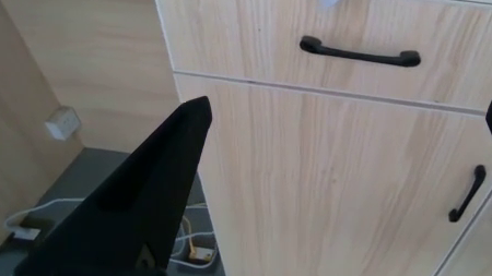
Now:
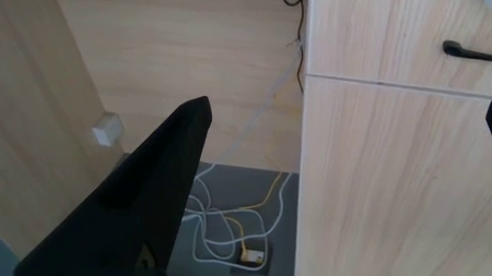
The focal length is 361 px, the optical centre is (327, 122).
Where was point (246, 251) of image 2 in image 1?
[194, 248]
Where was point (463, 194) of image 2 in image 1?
[368, 198]
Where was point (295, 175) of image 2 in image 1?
hidden
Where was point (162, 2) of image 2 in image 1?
out of view
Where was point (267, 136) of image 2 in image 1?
hidden
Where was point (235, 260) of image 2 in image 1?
[183, 257]
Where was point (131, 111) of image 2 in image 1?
[85, 105]
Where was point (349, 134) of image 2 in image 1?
[234, 134]
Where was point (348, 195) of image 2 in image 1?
[252, 197]
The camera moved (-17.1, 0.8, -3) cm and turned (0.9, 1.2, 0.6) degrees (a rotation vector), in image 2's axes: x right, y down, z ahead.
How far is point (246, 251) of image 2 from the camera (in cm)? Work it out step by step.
In image 1: (194, 248)
Lens distortion: small
With the camera's turn undone = (194, 248) rotated by (-0.9, -1.2, -0.6) degrees = (186, 257)
Shift in x = 186 - 246 = -60 px
Pixels from centre = 186 - 327 = -141 px
Depth = (focal length · move right - pixels from centre · move ahead) / shift = (361 · (-17.1) - (-141) · (-3)) / (-60) = (-6173.1 - 423) / (-60) = -6596.1 / (-60) = 109.9 cm
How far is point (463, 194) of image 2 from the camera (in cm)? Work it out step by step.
In image 1: (368, 198)
Lens distortion: small
With the camera's turn undone = (368, 198) rotated by (-0.9, -1.2, -0.6) degrees = (361, 203)
Shift in x = 361 - 463 = -102 px
Pixels from centre = 361 - 327 = 34 px
Depth = (focal length · move right - pixels from centre · move ahead) / shift = (361 · (-17.1) - 34 · (-3)) / (-102) = (-6173.1 - (-102)) / (-102) = -6071.1 / (-102) = 59.5 cm
